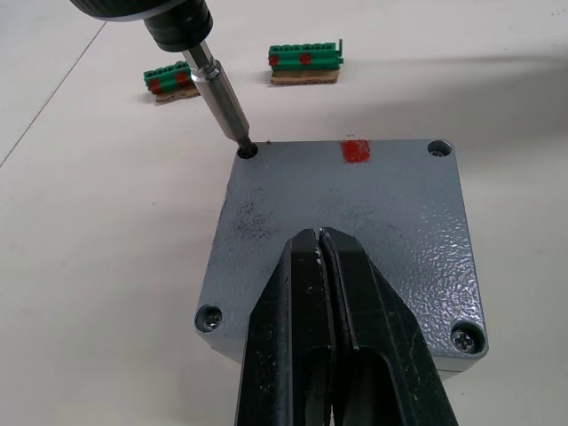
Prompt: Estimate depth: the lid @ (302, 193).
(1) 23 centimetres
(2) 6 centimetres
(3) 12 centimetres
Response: (3) 12 centimetres

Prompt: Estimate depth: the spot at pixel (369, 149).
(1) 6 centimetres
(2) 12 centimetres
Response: (2) 12 centimetres

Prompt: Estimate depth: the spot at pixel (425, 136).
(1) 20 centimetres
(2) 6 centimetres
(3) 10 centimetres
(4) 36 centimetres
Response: (1) 20 centimetres

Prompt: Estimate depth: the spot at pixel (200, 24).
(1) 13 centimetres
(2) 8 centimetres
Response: (2) 8 centimetres

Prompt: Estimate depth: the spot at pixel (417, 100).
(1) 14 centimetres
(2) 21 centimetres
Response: (2) 21 centimetres

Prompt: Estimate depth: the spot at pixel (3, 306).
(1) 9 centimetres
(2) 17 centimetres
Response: (2) 17 centimetres

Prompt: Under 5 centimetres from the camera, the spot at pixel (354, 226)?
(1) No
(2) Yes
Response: (1) No

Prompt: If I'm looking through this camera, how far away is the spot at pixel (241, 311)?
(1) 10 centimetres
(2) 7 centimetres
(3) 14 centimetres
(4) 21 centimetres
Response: (1) 10 centimetres

